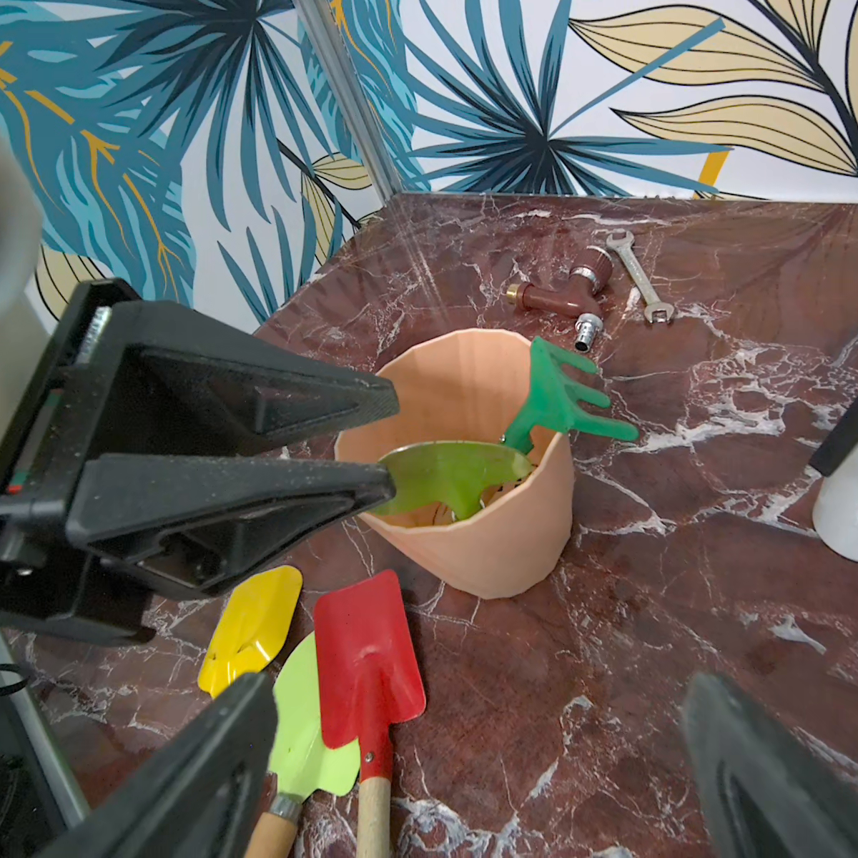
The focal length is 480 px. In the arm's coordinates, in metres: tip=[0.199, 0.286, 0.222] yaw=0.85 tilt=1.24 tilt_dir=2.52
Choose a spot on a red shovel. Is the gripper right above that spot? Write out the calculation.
Red shovel: pixel (368, 666)
Going straight down, the gripper lands at: (601, 829)
Offset right in the picture: about -0.141 m
Offset up in the picture: about 0.084 m
Picture right, in the arm's axes = (cos(yaw), sin(yaw)) = (cos(0.85), sin(0.85)) = (0.660, 0.751)
Picture up, in the arm's axes = (-sin(yaw), cos(yaw)) = (-0.751, 0.660)
Move = offset right * picture right + offset up * picture up = -0.141 * (0.660, 0.751) + 0.084 * (-0.751, 0.660) = (-0.156, -0.050) m
Target = tip + move = (0.199, 0.286) + (-0.156, -0.050) = (0.043, 0.236) m
Length of the move = sqrt((-0.156)^2 + (-0.050)^2) = 0.164 m
Lined up (within 0.02 m)? 0.164 >= 0.02, so no
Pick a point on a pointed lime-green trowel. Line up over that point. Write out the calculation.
Pointed lime-green trowel: pixel (306, 766)
Going straight down, the gripper lands at: (601, 829)
Offset right in the picture: about -0.174 m
Offset up in the picture: about 0.031 m
Picture right, in the arm's axes = (cos(yaw), sin(yaw)) = (cos(0.85), sin(0.85)) = (0.660, 0.751)
Picture up, in the arm's axes = (-sin(yaw), cos(yaw)) = (-0.751, 0.660)
Move = offset right * picture right + offset up * picture up = -0.174 * (0.660, 0.751) + 0.031 * (-0.751, 0.660) = (-0.138, -0.110) m
Target = tip + move = (0.199, 0.286) + (-0.138, -0.110) = (0.061, 0.176) m
Length of the move = sqrt((-0.138)^2 + (-0.110)^2) = 0.176 m
Lined up before the move (within 0.02 m)? 0.176 >= 0.02, so no
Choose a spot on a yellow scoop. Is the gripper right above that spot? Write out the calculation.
Yellow scoop: pixel (249, 635)
Going straight down, the gripper lands at: (601, 829)
Offset right in the picture: about -0.226 m
Offset up in the picture: about 0.103 m
Picture right, in the arm's axes = (cos(yaw), sin(yaw)) = (cos(0.85), sin(0.85)) = (0.660, 0.751)
Picture up, in the arm's axes = (-sin(yaw), cos(yaw)) = (-0.751, 0.660)
Move = offset right * picture right + offset up * picture up = -0.226 * (0.660, 0.751) + 0.103 * (-0.751, 0.660) = (-0.227, -0.102) m
Target = tip + move = (0.199, 0.286) + (-0.227, -0.102) = (-0.028, 0.184) m
Length of the move = sqrt((-0.227)^2 + (-0.102)^2) = 0.249 m
Lined up (within 0.02 m)? 0.249 >= 0.02, so no
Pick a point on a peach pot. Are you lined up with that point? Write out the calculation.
Peach pot: pixel (458, 380)
Going straight down, the gripper lands at: (601, 829)
Offset right in the picture: about -0.049 m
Offset up in the picture: about 0.218 m
Picture right, in the arm's axes = (cos(yaw), sin(yaw)) = (cos(0.85), sin(0.85)) = (0.660, 0.751)
Picture up, in the arm's axes = (-sin(yaw), cos(yaw)) = (-0.751, 0.660)
Move = offset right * picture right + offset up * picture up = -0.049 * (0.660, 0.751) + 0.218 * (-0.751, 0.660) = (-0.196, 0.107) m
Target = tip + move = (0.199, 0.286) + (-0.196, 0.107) = (0.003, 0.393) m
Length of the move = sqrt((-0.196)^2 + 0.107^2) = 0.223 m
Lined up (within 0.02 m)? 0.223 >= 0.02, so no
